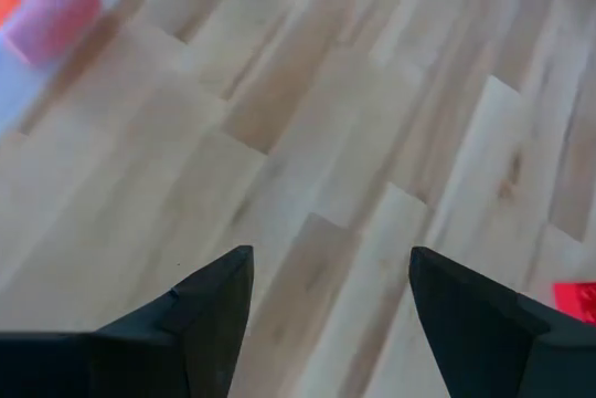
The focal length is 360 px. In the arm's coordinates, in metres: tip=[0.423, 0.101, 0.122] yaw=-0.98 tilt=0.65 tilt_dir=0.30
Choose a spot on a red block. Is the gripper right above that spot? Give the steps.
Red block: pixel (584, 299)
Going straight down, the gripper lands at: (279, 284)
Gap right in the picture ≈ 0.246 m
Gap up in the picture ≈ -0.011 m
Picture right, in the arm's axes = (cos(yaw), sin(yaw)) = (cos(-0.98), sin(-0.98)) = (0.557, -0.830)
Picture up, in the arm's axes = (-sin(yaw), cos(yaw)) = (0.830, 0.557)
Move = gap right × picture right + gap up × picture up = 0.246 × (0.557, -0.830) + (-0.011) × (0.830, 0.557) = (0.128, -0.210) m
Goal = tip + move = (0.423, 0.101) + (0.128, -0.210) = (0.551, -0.109) m
Length of the move = √(0.128² + (-0.210)²) = 0.246 m
Lined up (within 0.02 m)? 0.246 ≥ 0.02, so no
